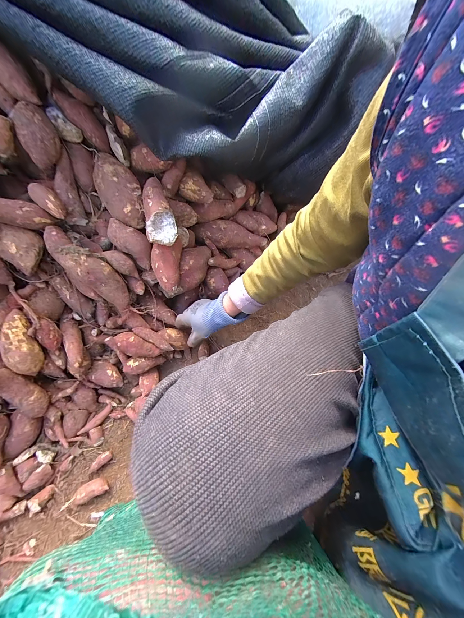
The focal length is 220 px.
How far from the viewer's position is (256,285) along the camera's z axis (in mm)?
388

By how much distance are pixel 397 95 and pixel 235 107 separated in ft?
1.307

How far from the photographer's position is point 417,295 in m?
0.104

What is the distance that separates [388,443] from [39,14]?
26.66 inches

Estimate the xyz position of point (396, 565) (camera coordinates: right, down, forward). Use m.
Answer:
(0.149, 0.232, 0.196)

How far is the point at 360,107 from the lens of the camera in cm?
38.2

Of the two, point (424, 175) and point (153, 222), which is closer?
point (424, 175)

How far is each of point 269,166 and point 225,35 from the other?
20.7 cm

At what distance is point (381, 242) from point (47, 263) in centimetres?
56.9

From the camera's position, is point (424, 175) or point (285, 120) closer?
point (424, 175)

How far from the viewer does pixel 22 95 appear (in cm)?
36.7

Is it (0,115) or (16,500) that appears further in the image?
(16,500)

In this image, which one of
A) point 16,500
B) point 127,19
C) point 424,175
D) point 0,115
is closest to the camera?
point 424,175

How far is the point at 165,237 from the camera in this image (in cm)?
43.0

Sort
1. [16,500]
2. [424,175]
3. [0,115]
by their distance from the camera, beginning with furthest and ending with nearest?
[16,500], [0,115], [424,175]

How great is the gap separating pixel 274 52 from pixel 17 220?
0.565m

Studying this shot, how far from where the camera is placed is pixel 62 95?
0.401 meters

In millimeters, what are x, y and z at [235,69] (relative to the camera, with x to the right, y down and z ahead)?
(6, -386, 348)

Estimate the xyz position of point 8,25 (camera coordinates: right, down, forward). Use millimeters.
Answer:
(-299, -381, 290)

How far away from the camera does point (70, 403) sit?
1.549 feet

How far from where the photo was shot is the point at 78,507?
1.434ft

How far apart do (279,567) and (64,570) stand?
0.140 m

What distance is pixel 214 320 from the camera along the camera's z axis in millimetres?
441
